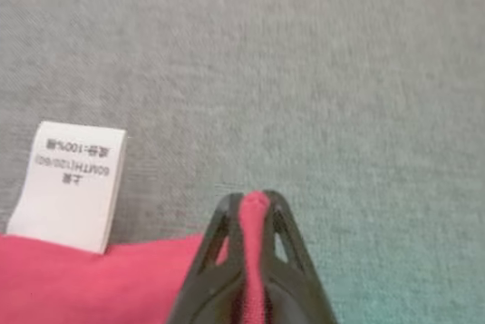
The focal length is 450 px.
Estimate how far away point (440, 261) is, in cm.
12.9
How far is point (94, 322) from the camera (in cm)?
10.5
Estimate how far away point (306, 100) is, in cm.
15.6
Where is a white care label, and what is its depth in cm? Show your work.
Pixel: (69, 186)
Endpoints: (55, 242), (80, 125)
Size in pixels = √((80 - 55)² + (242 - 125)²) = 120 px
Physical size ≈ 3.1 cm
Depth = focal length × physical size / size in pixels = 450 × 3.1 / 120 = 11.6 cm
